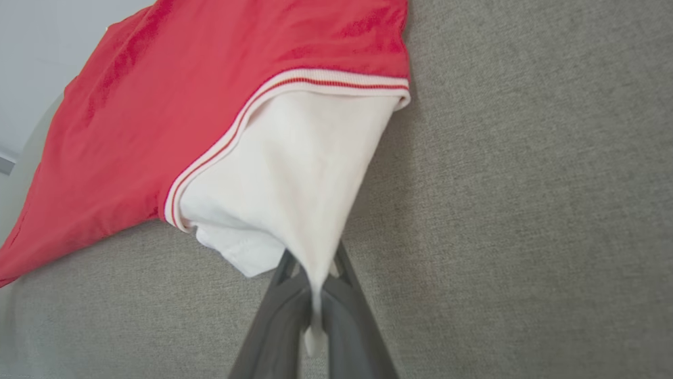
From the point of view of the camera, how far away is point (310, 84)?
138 mm

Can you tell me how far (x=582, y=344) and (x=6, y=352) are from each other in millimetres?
443

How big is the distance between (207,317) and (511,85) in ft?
0.612

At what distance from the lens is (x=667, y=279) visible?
10.2 cm

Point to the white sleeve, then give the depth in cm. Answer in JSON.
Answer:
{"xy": [292, 181], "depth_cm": 11.9}

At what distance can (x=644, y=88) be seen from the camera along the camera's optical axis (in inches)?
4.58

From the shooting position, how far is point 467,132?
0.453 feet

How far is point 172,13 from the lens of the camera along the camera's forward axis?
0.312m

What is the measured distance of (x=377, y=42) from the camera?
0.530 feet

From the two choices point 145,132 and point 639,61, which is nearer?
point 639,61

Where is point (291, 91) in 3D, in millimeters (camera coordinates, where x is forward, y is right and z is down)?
(137, -19, -40)

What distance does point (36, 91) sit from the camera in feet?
2.579

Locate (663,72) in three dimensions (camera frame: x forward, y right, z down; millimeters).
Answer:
(115, 113, -40)

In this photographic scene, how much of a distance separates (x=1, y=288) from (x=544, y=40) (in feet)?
1.642

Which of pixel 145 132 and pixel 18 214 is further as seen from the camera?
pixel 18 214

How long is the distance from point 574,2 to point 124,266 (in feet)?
0.947

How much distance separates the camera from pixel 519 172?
0.413ft
